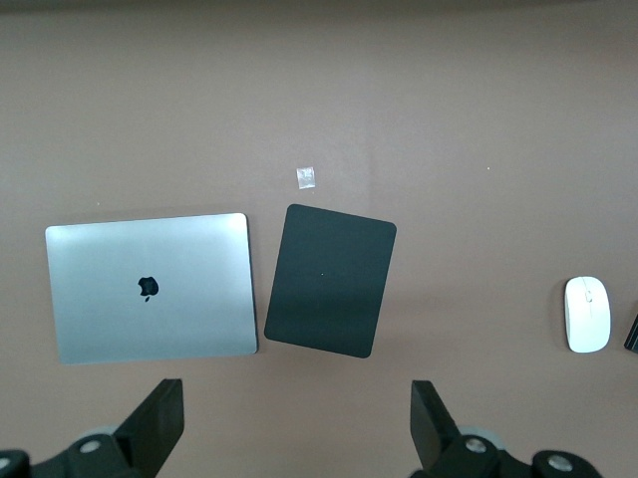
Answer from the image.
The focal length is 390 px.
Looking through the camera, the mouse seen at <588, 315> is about 545 millimetres away.
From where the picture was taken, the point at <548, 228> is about 560 millimetres away.
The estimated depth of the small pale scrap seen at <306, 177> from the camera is 563 millimetres.
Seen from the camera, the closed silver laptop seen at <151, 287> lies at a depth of 568 millimetres.
